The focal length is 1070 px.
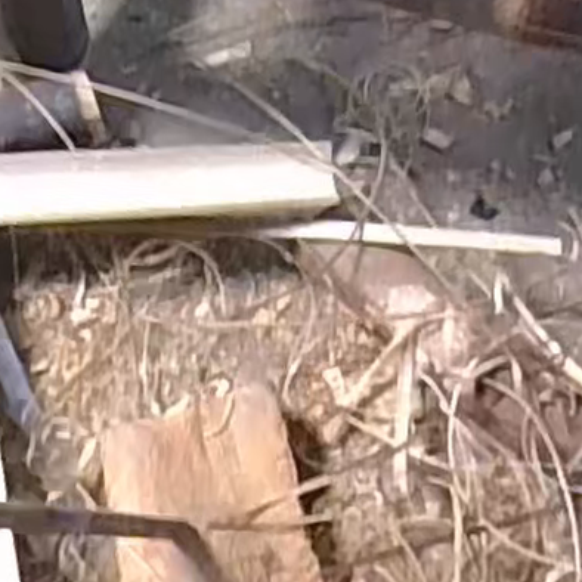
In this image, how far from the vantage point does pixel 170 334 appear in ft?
2.35

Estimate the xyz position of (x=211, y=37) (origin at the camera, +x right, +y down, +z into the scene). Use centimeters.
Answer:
(-6.3, -20.2, 84.1)

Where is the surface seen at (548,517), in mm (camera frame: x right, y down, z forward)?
(154, 136, 673)

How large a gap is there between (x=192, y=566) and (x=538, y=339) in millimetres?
250

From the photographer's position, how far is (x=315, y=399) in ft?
2.31

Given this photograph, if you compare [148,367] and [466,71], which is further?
[466,71]

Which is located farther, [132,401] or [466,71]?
[466,71]

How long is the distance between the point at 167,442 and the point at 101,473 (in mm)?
49

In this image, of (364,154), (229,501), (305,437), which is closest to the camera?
(229,501)

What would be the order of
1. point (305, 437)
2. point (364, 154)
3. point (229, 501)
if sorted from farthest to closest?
1. point (364, 154)
2. point (305, 437)
3. point (229, 501)

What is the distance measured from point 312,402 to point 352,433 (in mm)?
33

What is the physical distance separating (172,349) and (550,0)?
12.77 inches

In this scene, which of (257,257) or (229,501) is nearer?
(229,501)

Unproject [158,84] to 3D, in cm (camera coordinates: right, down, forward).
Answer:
(-10.4, -16.2, 82.8)

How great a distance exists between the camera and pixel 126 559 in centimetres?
62.0

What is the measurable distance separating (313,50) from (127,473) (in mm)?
367

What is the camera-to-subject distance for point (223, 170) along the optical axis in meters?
0.72

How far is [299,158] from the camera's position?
72.1 cm

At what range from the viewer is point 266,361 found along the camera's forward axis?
2.356ft

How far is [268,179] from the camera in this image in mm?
721

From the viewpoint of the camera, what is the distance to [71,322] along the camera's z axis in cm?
71.6

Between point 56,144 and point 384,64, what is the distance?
27.0 cm

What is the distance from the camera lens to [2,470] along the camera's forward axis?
2.055 feet
